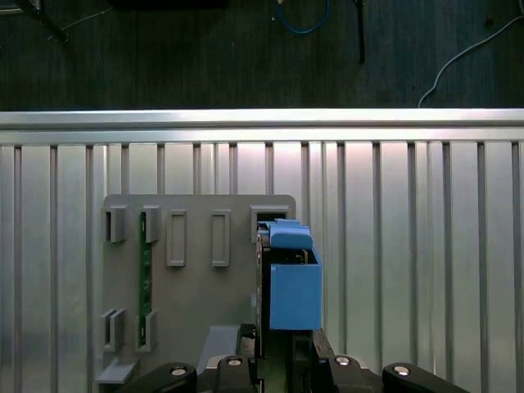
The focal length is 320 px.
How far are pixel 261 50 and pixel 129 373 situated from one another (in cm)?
113.8

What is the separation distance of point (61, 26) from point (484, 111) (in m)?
1.407

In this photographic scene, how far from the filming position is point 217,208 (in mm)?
346

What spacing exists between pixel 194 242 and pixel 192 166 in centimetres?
8.2

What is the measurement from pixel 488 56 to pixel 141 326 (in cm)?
147.5

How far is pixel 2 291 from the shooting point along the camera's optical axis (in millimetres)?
349

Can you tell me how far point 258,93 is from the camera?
3.883ft

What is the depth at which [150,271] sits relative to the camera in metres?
0.341

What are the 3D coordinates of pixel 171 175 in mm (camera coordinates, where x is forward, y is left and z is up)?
(353, 99, 27)

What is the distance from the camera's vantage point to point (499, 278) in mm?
358

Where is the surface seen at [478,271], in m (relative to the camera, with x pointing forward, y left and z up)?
(0.358, -0.242, -0.080)

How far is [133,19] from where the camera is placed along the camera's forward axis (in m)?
1.193

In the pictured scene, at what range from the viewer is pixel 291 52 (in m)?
1.189

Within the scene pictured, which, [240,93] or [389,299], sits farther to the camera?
[240,93]

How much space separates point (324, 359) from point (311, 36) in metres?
1.275

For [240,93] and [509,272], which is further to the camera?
[240,93]

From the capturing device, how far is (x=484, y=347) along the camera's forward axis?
0.360 meters

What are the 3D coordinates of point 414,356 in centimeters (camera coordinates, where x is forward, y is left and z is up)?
(35.6, -16.9, -17.4)

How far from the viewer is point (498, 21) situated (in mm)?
1212

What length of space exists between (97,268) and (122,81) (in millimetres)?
1035

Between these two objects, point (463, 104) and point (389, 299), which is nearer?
point (389, 299)
